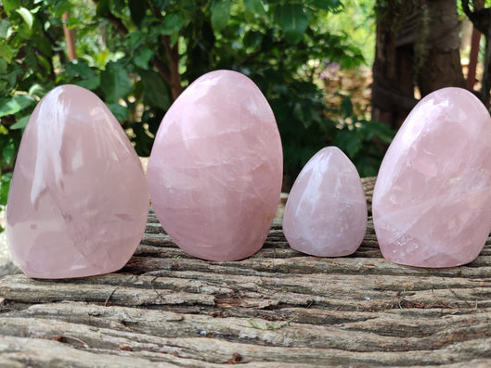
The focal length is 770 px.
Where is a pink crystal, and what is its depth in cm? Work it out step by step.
Pixel: (74, 189)
Edge pixels: (72, 276), (78, 87)
Size in the image = √((78 − 72)² + (276 − 87)²) = 189 px
True size ≈ 10.3 cm
Distance from the camera = focal length × true size / size in the image = 770 × 10.3 / 189 = 42.0 cm
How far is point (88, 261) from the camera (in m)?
0.427
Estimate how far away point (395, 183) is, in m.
0.446
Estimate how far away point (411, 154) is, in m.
0.440
